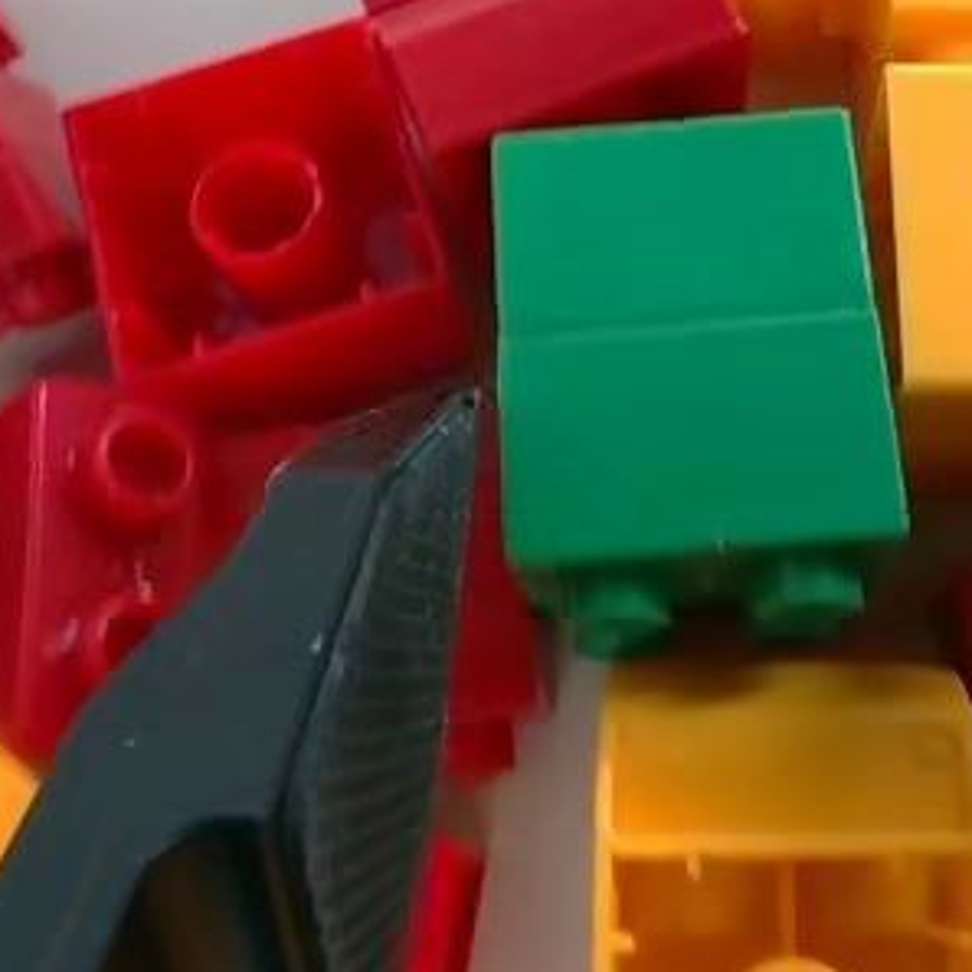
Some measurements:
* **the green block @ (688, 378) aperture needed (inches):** 1.2
